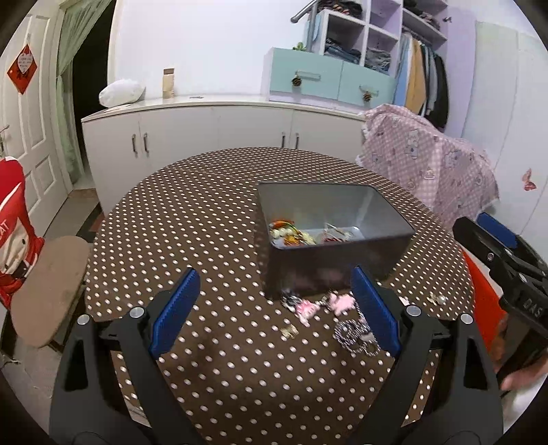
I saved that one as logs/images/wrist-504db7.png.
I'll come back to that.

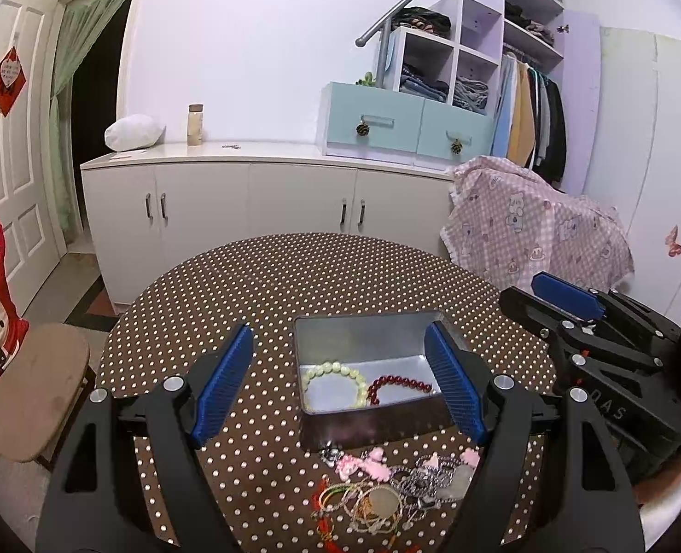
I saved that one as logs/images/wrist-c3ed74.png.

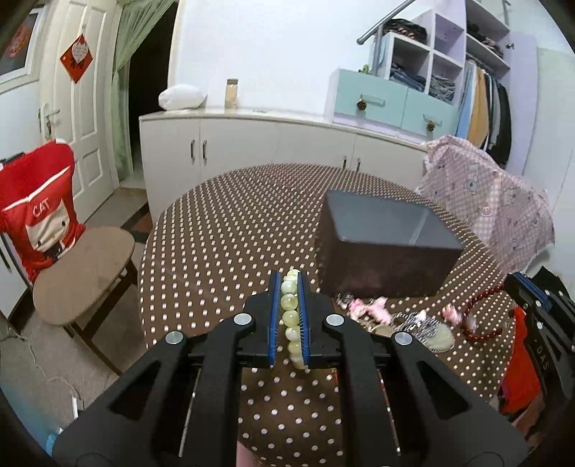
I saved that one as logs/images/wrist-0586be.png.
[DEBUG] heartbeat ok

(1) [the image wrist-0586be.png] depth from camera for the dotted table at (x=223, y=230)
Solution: 265 mm.
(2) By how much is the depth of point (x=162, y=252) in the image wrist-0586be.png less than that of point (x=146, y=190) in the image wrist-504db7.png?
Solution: 79 mm.
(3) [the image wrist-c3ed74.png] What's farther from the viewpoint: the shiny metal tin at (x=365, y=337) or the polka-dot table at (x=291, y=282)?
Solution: The polka-dot table.
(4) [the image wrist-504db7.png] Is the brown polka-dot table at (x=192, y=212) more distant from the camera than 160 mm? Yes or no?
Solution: Yes.
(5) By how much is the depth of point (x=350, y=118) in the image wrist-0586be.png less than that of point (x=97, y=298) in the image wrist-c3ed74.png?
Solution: 192 mm.
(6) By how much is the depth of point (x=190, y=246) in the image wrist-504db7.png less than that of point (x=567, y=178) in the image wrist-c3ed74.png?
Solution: 833 mm.
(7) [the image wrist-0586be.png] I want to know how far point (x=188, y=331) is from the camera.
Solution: 145 mm.
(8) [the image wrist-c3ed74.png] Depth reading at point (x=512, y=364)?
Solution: 284 mm.
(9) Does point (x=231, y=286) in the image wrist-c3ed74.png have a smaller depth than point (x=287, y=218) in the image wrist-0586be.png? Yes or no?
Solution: No.
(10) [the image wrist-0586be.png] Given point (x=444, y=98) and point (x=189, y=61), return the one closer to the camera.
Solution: Point (x=444, y=98).
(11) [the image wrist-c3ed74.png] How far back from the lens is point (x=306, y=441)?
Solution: 179 mm.
